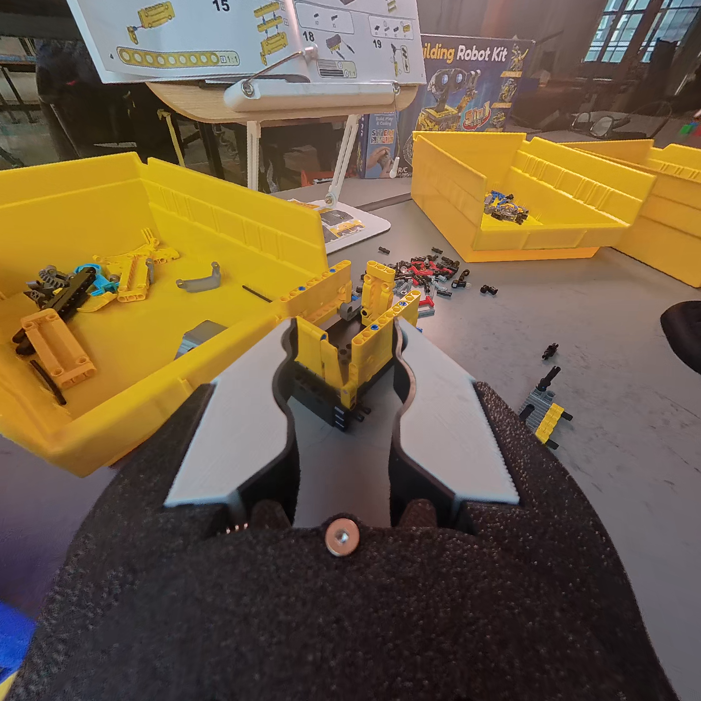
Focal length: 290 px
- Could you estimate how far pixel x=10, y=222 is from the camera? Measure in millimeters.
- 273 millimeters
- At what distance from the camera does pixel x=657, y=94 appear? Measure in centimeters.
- 226.2 centimeters
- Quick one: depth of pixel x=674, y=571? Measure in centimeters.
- 15.5 centimeters
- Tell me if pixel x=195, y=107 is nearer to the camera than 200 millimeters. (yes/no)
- No
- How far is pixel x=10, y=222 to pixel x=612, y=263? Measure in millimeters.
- 686 millimeters
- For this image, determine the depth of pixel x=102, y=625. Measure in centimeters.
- 4.4 centimeters
